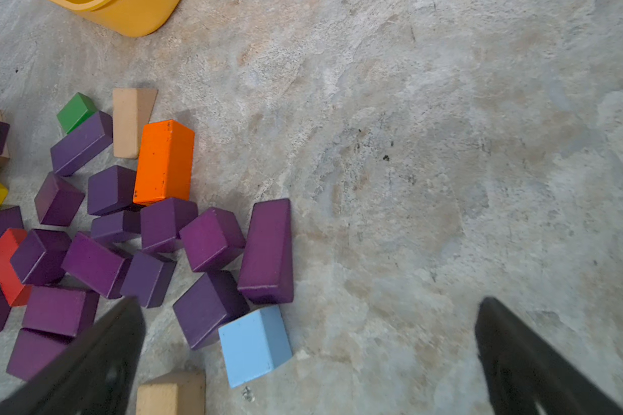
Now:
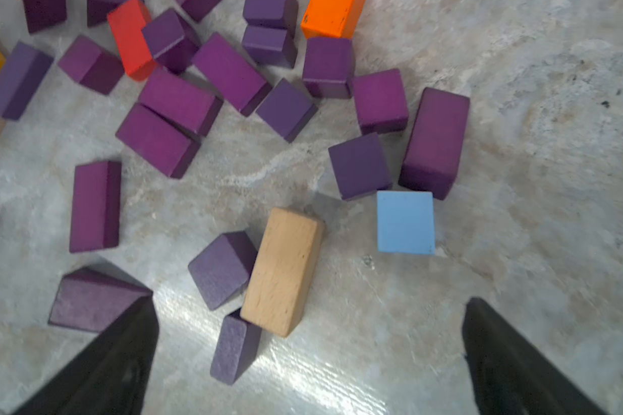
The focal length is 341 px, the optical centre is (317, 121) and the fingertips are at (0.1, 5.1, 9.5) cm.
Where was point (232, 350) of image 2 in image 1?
out of view
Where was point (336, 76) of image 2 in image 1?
[167, 235]
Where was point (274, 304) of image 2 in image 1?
out of view
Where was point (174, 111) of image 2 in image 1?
[53, 323]
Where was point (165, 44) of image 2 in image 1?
[31, 266]
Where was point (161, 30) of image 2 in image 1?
[26, 253]
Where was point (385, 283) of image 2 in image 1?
[266, 409]
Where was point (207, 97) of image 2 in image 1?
[79, 296]
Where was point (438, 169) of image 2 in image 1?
[263, 282]
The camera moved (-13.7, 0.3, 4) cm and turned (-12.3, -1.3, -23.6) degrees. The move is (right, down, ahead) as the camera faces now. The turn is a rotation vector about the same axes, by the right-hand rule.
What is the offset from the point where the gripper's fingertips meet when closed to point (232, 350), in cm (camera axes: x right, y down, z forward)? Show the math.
Match in image 1: out of view, so can't triangulate
Depth ≈ 21.1 cm
Right of the camera ≈ -5.2 cm
Down from the camera ≈ 13.2 cm
Offset = (right, down, depth) - fingertips = (-5.2, 13.2, 21.1) - (0.1, 5.1, 9.5) = (-5.3, 8.1, 11.6) cm
Would the fingertips close on that exact spot? no
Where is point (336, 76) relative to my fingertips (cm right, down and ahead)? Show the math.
Match in image 1: (167, 235)
Lens distortion: small
Without the rotation = (167, 235) rotated by (12.3, 1.3, 23.6) degrees = (163, 95)
Disparity in x = 163 - 336 = -173 px
Pixels from centre = 163 - 317 = -154 px
Depth = (focal length * move right - pixels from centre * move ahead) / disparity = (341 * (-13.7) - (-154) * 4) / (-173) = (-4671.7 - (-616)) / (-173) = -4055.7 / (-173) = 23.4 cm
Right of the camera ≈ 1.3 cm
Down from the camera ≈ -2.9 cm
Offset = (right, down, depth) - fingertips = (1.3, -2.9, 23.4) - (0.1, 5.1, 9.5) = (1.2, -8.0, 13.9) cm
Would the fingertips close on that exact spot? no
